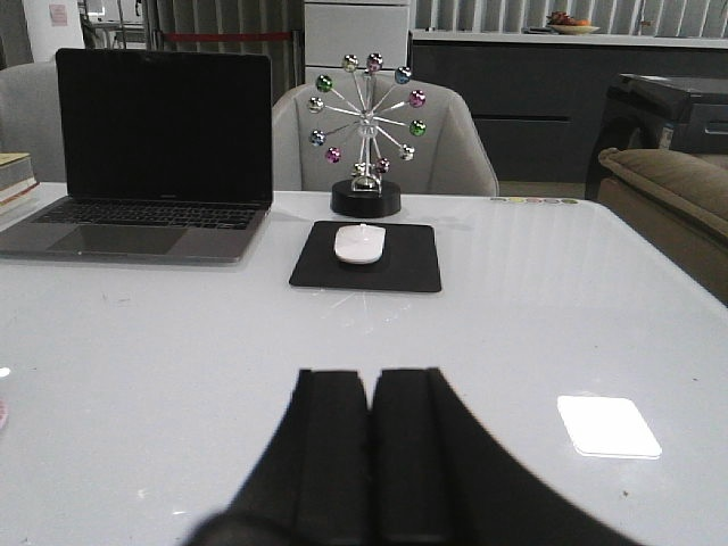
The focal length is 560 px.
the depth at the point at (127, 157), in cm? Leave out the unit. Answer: 81.1
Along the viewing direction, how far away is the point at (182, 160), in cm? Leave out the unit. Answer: 80.9
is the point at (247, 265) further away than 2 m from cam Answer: No
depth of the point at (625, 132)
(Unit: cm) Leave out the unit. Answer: 192.3
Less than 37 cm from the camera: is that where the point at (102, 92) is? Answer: No
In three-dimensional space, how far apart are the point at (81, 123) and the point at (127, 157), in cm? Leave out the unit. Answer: 7.7
